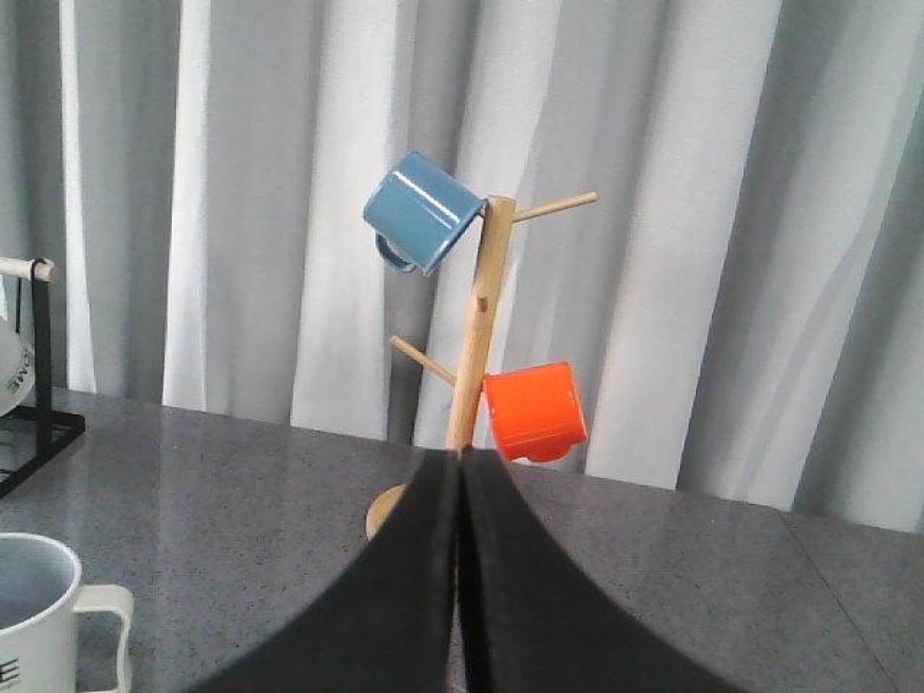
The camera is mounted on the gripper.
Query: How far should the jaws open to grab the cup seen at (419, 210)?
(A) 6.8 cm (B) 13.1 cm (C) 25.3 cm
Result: (A)
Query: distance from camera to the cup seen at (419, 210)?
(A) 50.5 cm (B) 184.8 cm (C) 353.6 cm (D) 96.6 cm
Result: (A)
